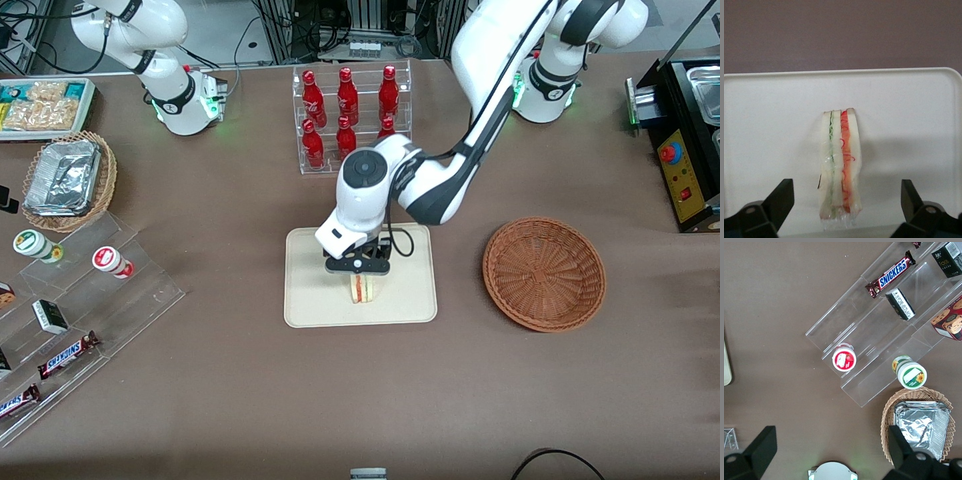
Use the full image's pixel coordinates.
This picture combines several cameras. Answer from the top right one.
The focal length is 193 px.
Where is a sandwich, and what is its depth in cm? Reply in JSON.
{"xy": [839, 166], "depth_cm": 22.3}
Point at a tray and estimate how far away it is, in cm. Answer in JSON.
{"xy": [911, 114], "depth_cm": 30.0}
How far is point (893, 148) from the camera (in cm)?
30.0
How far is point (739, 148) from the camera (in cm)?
27.8
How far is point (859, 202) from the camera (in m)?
0.211
